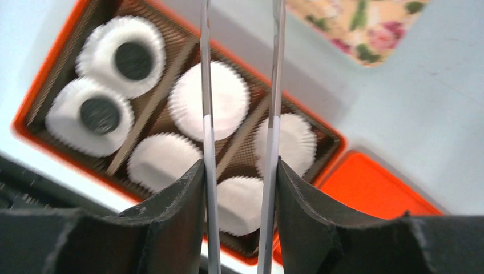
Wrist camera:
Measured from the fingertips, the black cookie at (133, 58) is 221 mm away.
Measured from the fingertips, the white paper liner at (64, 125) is 259 mm away.
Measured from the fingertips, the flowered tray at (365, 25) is 274 mm away.
